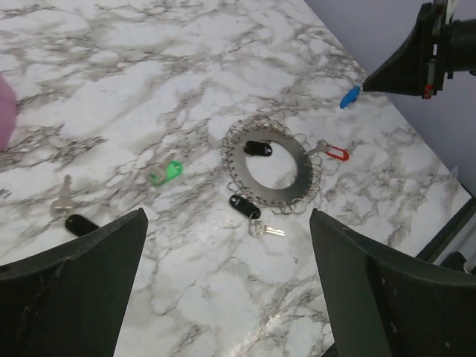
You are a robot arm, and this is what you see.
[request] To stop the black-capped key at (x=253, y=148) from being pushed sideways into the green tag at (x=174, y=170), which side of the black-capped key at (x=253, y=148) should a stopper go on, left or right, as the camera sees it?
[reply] Left
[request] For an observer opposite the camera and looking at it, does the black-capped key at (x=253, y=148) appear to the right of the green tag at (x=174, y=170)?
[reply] No
